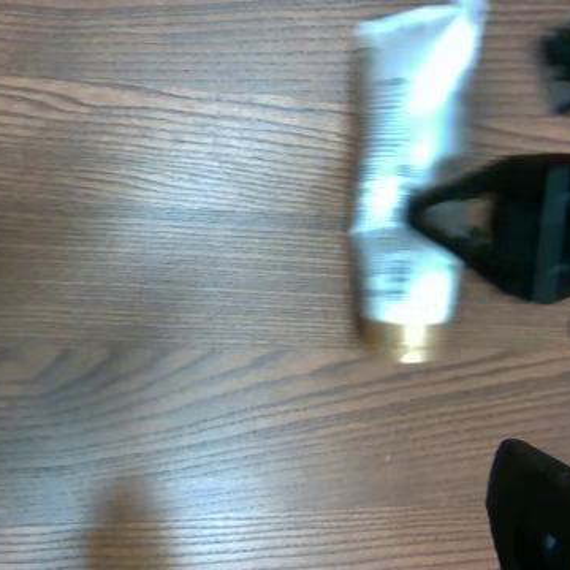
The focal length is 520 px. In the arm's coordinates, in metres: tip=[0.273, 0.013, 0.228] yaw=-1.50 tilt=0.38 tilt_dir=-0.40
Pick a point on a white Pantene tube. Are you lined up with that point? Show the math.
White Pantene tube: pixel (420, 41)
Spot straight below the gripper: (142, 294)
Error right in the picture ≈ 0.176 m
Error up in the picture ≈ 0.161 m
Picture right, in the arm's axes = (cos(yaw), sin(yaw)) = (cos(-1.50), sin(-1.50)) = (0.071, -0.997)
Picture up, in the arm's axes = (-sin(yaw), cos(yaw)) = (0.997, 0.071)
Move = error right × picture right + error up × picture up = 0.176 × (0.071, -0.997) + 0.161 × (0.997, 0.071) = (0.173, -0.164) m
Goal = tip + move = (0.273, 0.013) + (0.173, -0.164) = (0.446, -0.151) m
Distance to move = √(0.173² + (-0.164)²) = 0.238 m
Lined up (within 0.02 m)? 0.238 ≥ 0.02, so no
